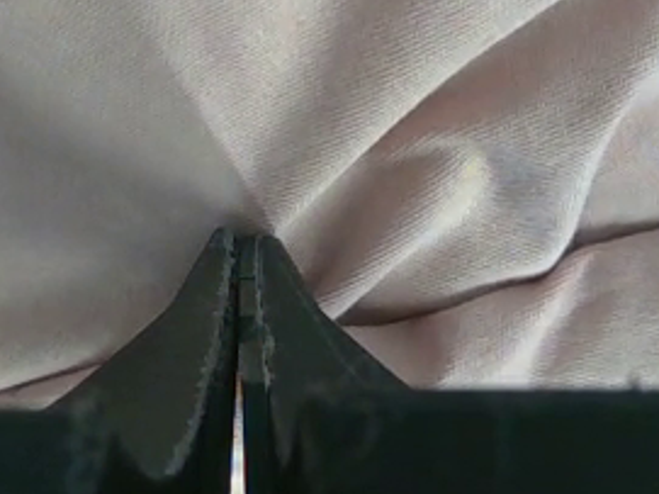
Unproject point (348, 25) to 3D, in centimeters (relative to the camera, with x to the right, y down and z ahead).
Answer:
(0.3, -3.0, 12.9)

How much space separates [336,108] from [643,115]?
0.190ft

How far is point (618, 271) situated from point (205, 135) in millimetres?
83

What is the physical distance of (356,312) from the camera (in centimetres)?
16.6

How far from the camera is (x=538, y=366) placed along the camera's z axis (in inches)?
6.90

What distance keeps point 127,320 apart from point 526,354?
6.9 cm

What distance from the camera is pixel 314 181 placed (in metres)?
0.14

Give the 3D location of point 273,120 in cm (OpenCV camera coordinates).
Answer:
(-0.8, -1.8, 13.5)

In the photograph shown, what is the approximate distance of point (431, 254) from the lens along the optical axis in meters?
0.16

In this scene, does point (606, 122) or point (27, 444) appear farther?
point (606, 122)

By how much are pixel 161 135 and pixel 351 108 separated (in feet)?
0.09

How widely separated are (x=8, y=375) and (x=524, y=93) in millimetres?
93

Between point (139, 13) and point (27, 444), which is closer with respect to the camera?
point (27, 444)

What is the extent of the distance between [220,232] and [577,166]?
2.21 inches

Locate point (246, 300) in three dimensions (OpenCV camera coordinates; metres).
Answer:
(-0.010, 0.006, 0.116)

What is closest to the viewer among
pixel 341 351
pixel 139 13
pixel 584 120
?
pixel 341 351

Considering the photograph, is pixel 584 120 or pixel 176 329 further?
pixel 584 120

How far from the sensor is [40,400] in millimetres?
157

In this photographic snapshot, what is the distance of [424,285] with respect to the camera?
0.16m

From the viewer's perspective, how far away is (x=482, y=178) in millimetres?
150

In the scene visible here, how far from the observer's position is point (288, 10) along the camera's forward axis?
12.6 centimetres

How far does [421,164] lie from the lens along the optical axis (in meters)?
0.15

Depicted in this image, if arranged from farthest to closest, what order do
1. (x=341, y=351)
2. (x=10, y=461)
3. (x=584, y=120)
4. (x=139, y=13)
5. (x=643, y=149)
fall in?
(x=643, y=149) → (x=584, y=120) → (x=139, y=13) → (x=341, y=351) → (x=10, y=461)
